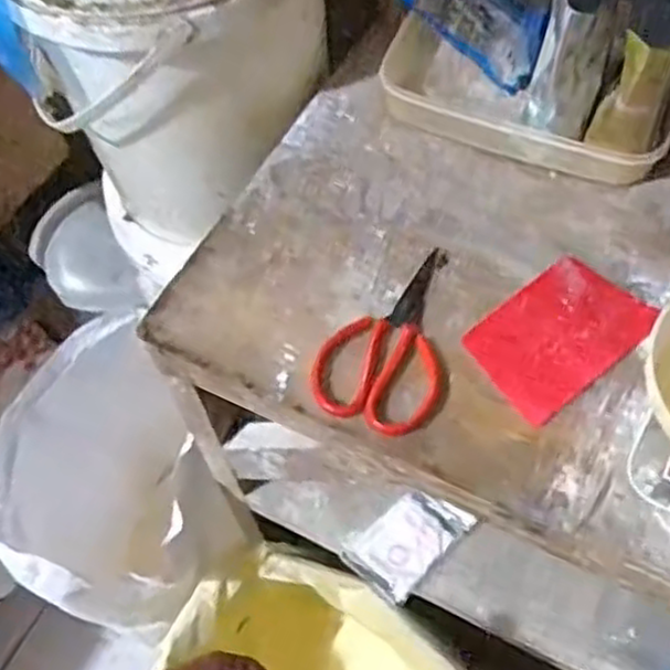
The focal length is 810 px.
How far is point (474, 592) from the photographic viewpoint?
88.0 cm

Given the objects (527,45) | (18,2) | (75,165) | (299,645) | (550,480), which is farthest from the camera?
(75,165)

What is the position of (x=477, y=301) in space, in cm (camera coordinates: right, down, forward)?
(12.0, -2.8, 67.8)

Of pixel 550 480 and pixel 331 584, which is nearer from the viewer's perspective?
pixel 550 480

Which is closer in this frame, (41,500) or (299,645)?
(41,500)

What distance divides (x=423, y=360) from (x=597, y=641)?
41.3cm

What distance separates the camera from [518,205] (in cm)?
72.8

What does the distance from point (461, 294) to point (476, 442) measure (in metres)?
0.139

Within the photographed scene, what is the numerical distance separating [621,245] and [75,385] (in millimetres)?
656

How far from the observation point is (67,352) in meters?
0.993

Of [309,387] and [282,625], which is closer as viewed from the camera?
[309,387]

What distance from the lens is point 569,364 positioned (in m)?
0.640

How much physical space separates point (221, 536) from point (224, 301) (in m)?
0.443

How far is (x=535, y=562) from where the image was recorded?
91.0 centimetres

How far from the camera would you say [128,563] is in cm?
105.2

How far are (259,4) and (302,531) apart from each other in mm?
555

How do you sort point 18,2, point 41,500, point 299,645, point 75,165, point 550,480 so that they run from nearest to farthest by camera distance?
1. point 550,480
2. point 18,2
3. point 41,500
4. point 299,645
5. point 75,165

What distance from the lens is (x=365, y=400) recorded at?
0.628 metres

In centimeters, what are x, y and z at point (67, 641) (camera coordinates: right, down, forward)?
(-50.9, 58.5, 152.4)

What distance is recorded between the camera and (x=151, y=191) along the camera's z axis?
90.6 centimetres

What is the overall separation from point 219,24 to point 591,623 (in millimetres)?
704

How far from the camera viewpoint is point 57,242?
1548 mm

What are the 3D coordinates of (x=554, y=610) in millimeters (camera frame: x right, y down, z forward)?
(242, 304, 871)
